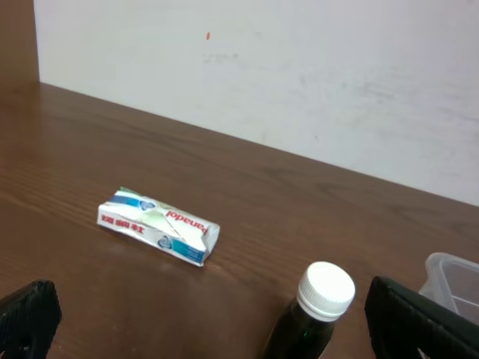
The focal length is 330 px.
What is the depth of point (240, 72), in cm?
55.9
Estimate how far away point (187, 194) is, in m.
0.435
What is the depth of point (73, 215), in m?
0.362
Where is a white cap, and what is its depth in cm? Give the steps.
Position in the image: (325, 288)
Endpoints: (313, 316), (338, 267)
Size in pixels = sqrt((338 - 313)^2 + (316 - 267)^2) = 55 px
Real size ≈ 3.3 cm
Depth = focal length * real size / size in pixels = 330 * 3.3 / 55 = 19.8 cm
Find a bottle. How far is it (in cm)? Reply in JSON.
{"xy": [303, 329], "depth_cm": 19.1}
